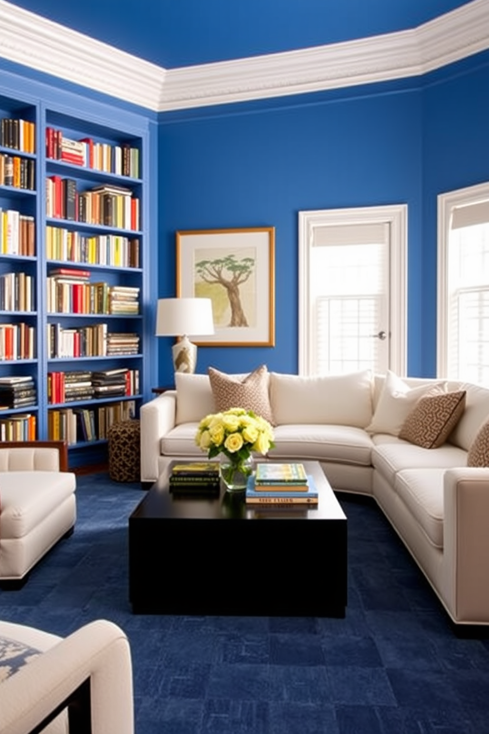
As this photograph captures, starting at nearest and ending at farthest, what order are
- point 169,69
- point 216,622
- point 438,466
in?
point 216,622
point 438,466
point 169,69

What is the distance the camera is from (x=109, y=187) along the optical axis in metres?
5.21

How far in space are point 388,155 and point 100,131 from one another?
8.32 feet

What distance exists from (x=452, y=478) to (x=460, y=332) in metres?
2.84

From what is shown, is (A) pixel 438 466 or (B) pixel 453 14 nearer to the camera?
(A) pixel 438 466

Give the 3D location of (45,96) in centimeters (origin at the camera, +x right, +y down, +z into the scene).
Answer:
(-155, -211, 463)

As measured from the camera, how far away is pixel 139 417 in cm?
562

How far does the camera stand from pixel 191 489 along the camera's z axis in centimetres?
295

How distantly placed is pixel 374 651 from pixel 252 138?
14.8 feet

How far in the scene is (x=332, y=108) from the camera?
205 inches

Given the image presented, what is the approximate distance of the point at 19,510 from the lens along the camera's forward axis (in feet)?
8.84

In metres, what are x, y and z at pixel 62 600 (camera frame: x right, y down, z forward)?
(-0.81, 1.03, 2.63)

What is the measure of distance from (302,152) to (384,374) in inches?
82.8

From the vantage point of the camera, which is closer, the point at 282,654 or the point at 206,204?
the point at 282,654

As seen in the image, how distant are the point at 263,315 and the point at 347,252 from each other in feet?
3.07

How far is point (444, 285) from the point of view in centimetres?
486

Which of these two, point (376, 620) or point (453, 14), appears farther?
point (453, 14)

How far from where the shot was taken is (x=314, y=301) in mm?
5406

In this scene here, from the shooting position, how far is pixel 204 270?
18.4 feet

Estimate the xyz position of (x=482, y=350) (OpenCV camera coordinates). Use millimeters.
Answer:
(1851, -129, 4625)

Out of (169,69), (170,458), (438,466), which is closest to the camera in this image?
(438,466)

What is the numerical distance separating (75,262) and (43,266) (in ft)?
1.04

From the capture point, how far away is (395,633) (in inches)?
92.4
